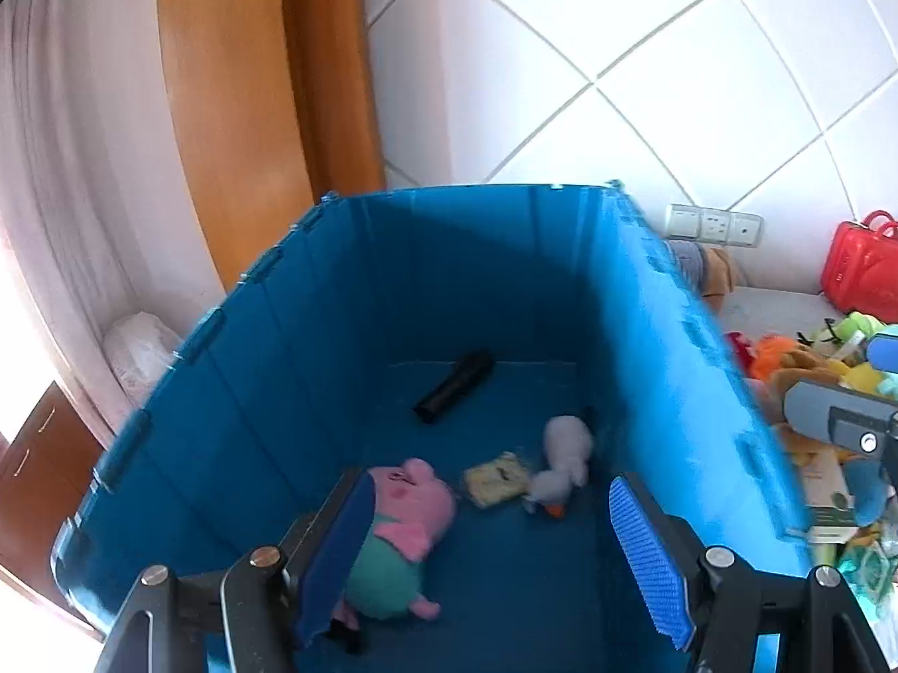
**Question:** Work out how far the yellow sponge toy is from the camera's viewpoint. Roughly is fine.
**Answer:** The camera is 19 inches from the yellow sponge toy.

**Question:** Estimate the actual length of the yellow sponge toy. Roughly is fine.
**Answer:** 3 inches end to end.

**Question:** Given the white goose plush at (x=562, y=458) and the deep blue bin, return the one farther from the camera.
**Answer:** The white goose plush, I'd say.

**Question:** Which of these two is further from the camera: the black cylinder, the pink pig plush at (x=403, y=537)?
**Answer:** The black cylinder is the more distant one.

